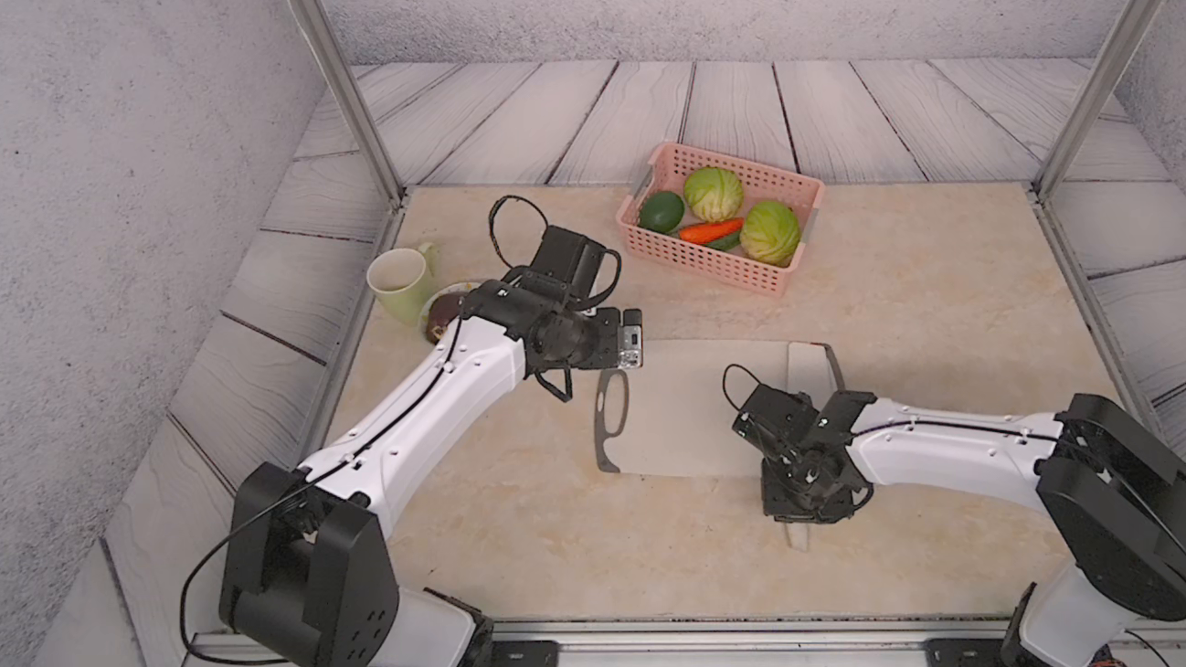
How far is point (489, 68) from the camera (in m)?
1.087
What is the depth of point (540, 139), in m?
1.203
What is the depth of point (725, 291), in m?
1.088
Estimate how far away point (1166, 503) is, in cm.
47.3
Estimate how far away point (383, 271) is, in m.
0.998
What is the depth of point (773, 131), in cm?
118.1
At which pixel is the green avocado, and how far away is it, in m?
(661, 210), 1.144 m
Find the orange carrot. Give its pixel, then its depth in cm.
(699, 235), 112.9 cm
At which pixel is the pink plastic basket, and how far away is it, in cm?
(672, 164), 122.1 cm
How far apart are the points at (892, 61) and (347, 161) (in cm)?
89.5
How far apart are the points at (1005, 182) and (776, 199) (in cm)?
43.7
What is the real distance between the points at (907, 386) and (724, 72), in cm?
54.9
